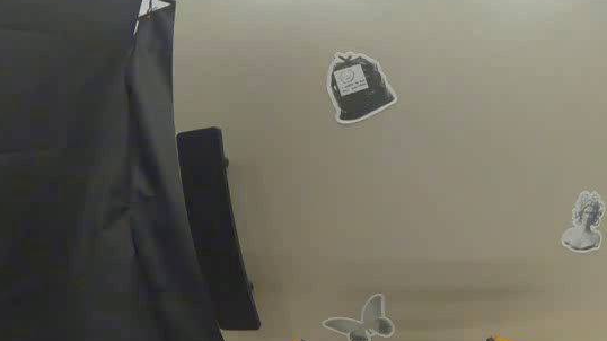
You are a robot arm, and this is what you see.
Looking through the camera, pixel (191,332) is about 92.2 cm away.
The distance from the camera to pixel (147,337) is 92.8 cm.
